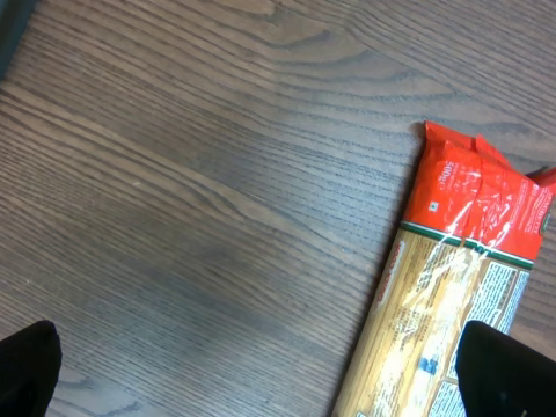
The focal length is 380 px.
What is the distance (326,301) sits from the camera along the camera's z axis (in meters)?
0.259

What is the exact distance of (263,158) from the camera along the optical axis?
0.253 metres

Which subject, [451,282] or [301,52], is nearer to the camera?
[451,282]

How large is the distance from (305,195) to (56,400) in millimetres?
225

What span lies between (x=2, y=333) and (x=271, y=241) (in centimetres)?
19.8

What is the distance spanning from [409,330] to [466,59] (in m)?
0.182

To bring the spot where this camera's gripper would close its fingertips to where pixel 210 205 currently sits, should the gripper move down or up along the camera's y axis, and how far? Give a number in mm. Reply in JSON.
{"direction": "up", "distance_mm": 36}

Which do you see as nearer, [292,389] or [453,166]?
[453,166]

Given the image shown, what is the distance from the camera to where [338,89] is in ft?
0.835

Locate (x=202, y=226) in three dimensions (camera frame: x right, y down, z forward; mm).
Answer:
(-52, 12, 252)

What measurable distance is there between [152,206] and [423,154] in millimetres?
181

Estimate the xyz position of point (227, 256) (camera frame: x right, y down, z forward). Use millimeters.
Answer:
(-35, 33, 254)

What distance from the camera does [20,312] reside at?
0.247 m

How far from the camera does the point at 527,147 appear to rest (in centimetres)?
26.3

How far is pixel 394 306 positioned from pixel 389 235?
49 mm

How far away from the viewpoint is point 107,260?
0.249 meters

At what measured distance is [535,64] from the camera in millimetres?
262

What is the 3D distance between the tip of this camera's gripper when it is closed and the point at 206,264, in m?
0.164

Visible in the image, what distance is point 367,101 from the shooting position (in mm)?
256

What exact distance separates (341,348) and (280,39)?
213mm

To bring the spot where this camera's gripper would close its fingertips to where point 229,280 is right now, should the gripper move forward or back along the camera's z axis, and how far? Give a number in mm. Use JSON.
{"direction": "forward", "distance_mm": 160}

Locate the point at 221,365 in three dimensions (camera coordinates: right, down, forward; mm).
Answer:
(-39, 108, 257)

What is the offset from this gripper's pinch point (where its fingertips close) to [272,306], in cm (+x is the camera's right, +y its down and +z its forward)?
(0.4, 3.3, 16.2)

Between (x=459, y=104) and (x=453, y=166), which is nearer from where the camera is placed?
(x=453, y=166)

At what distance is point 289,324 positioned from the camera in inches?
10.17
